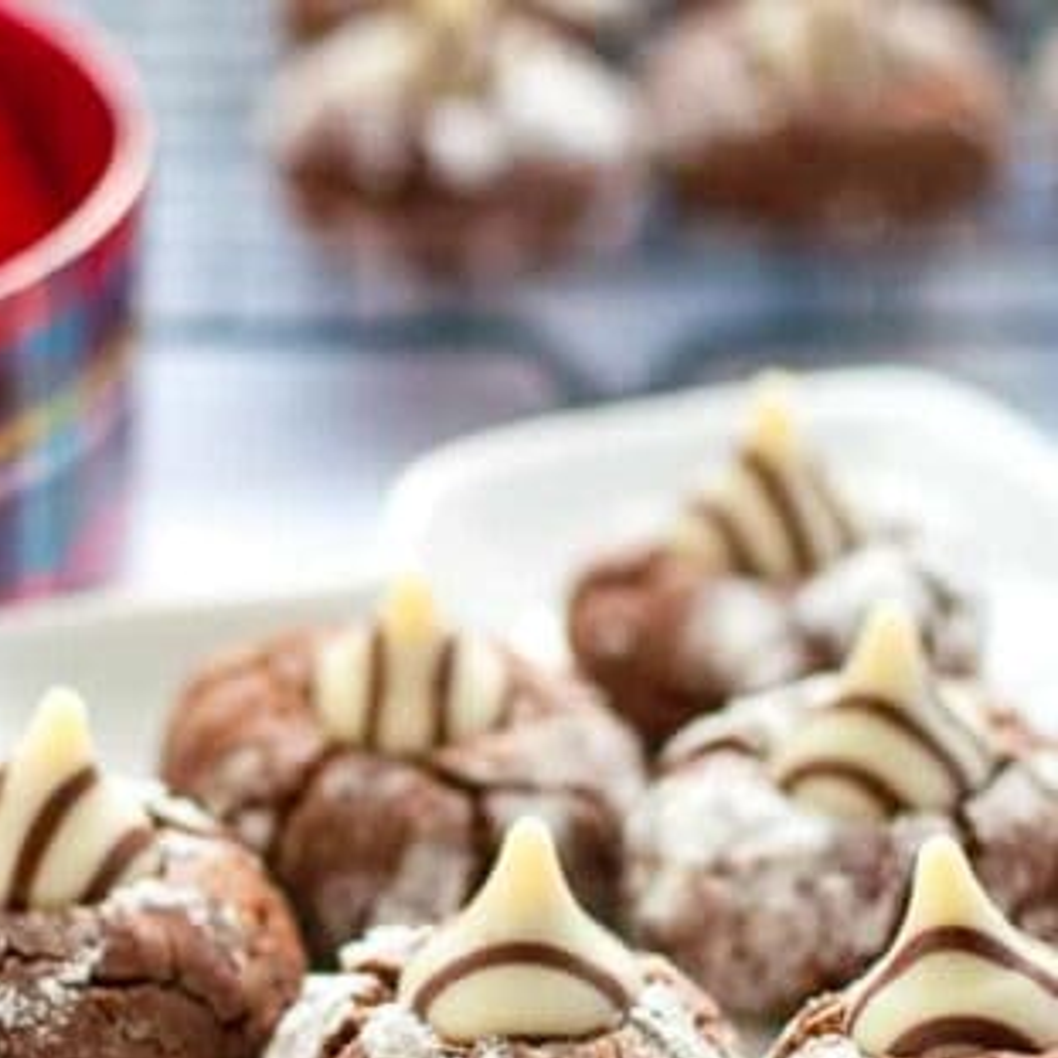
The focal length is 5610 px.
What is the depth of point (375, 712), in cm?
59.2
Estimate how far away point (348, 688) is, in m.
0.593
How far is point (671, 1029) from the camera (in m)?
0.537
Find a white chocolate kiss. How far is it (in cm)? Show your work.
Location: (522, 957)
Edges: (403, 998), (603, 930)
Size in the image = sqrt((603 - 403)^2 + (998 - 930)^2) = 211 px
Physical size: about 2.0 cm
Depth = focal length * physical size / size in the image = 5610 * 2.0 / 211 = 53.2 cm
